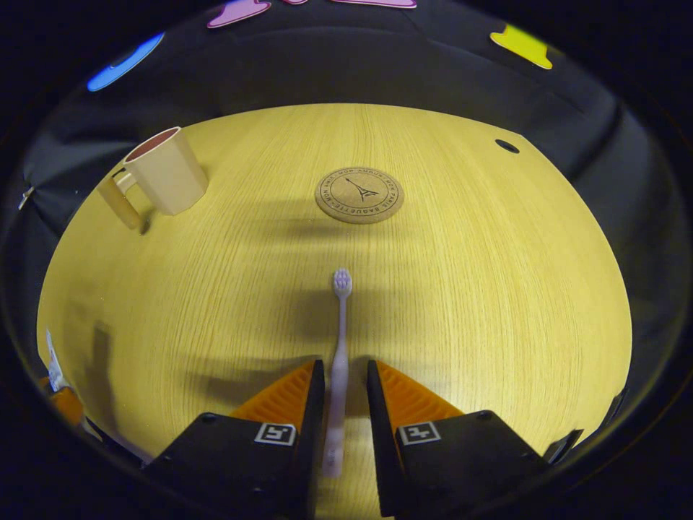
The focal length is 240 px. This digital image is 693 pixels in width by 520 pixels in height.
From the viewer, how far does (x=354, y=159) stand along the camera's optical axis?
262 millimetres

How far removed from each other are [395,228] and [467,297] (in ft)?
0.305

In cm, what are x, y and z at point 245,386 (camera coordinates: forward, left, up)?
(12.8, 6.9, -10.0)

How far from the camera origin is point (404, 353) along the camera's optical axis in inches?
5.73

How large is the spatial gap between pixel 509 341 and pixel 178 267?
303 mm

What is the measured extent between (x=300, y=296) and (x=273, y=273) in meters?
0.032

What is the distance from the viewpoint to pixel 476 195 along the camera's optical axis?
23.7 cm

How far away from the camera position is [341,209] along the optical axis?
0.699 feet

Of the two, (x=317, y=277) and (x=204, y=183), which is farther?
(x=204, y=183)

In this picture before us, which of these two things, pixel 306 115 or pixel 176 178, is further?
pixel 306 115

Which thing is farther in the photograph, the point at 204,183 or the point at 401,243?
the point at 204,183

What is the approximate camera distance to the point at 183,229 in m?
0.201

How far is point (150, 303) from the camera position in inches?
6.10

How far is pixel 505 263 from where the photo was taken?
0.187m

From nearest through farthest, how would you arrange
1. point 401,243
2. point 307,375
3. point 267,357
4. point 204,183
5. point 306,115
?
point 307,375, point 267,357, point 401,243, point 204,183, point 306,115

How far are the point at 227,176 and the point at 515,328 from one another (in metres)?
0.359

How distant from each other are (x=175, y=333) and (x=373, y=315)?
162mm

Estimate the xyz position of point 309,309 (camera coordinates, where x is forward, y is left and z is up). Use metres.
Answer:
(0.162, 0.027, -0.040)

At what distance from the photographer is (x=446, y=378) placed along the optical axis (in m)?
0.134

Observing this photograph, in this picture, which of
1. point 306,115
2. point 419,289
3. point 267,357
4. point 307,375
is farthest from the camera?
point 306,115

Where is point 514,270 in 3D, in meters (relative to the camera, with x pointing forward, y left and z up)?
(0.183, -0.164, -0.010)

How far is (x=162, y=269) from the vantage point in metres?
0.175

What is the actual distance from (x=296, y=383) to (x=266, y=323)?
0.202 feet
